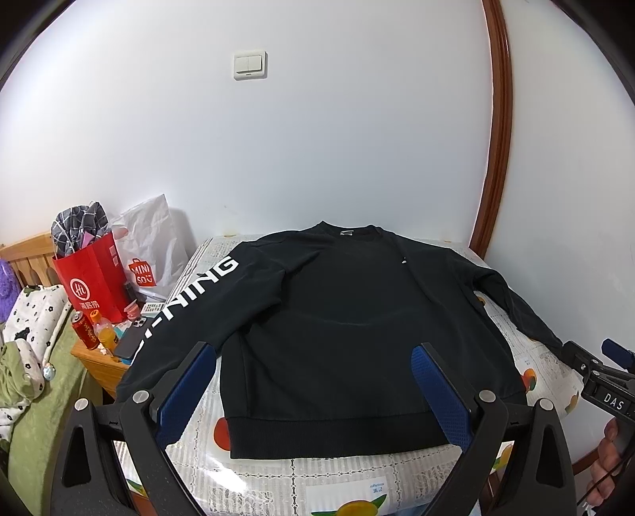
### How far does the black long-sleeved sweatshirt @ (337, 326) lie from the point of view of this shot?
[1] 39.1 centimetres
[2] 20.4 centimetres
1

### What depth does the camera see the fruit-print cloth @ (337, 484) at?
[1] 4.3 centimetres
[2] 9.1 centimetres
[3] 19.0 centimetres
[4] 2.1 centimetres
3

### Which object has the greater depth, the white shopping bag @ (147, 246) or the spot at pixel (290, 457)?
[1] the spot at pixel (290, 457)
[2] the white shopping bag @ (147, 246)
2

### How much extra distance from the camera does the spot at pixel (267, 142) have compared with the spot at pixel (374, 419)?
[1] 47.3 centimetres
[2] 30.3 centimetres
2

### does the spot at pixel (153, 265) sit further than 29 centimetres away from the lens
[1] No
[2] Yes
2

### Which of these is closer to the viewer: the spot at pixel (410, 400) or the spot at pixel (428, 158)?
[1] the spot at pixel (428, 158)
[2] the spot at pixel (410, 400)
2

